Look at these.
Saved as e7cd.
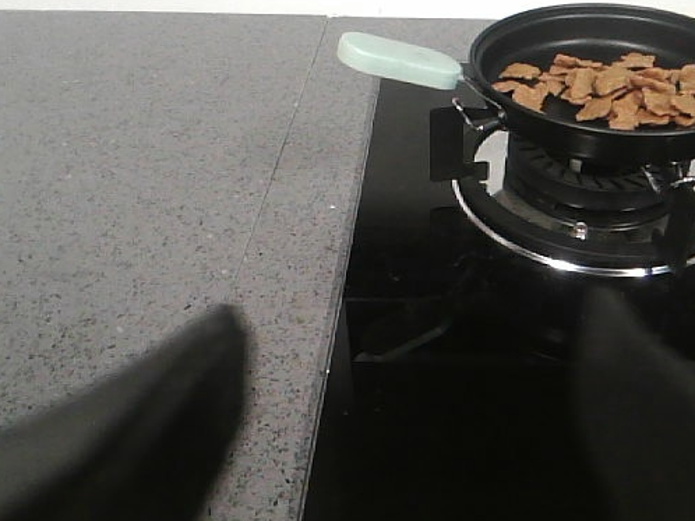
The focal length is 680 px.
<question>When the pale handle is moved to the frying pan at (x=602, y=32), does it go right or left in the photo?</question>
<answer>right</answer>
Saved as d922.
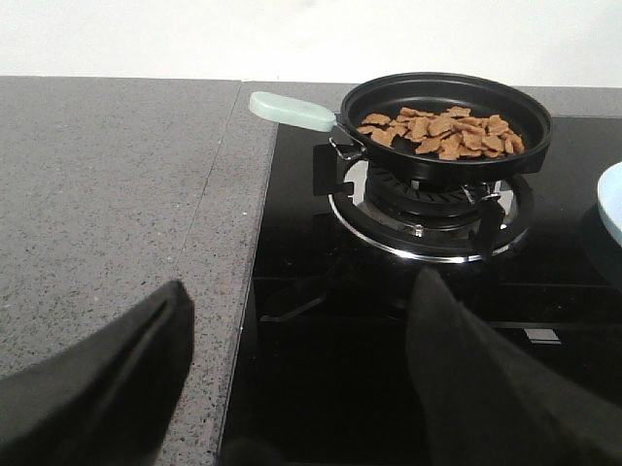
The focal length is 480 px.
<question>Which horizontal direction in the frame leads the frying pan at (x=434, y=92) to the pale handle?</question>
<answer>left</answer>
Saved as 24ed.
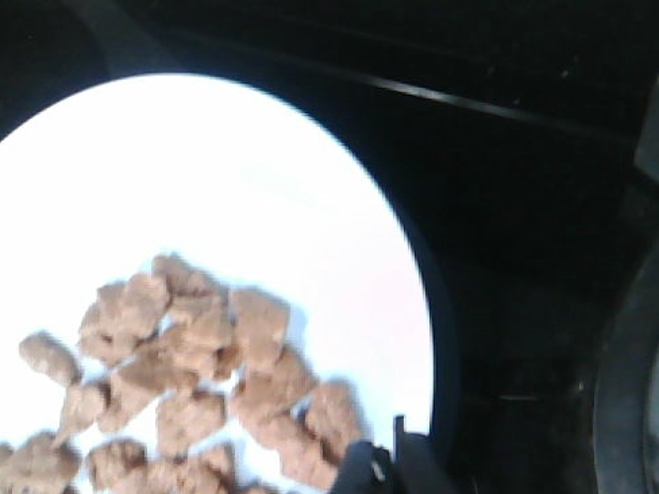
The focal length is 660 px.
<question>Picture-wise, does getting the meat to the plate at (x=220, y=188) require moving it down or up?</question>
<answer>up</answer>
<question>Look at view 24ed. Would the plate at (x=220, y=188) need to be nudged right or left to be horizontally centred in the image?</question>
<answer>right</answer>
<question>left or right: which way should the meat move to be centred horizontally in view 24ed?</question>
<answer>right</answer>
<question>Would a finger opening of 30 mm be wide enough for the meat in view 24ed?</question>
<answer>yes</answer>
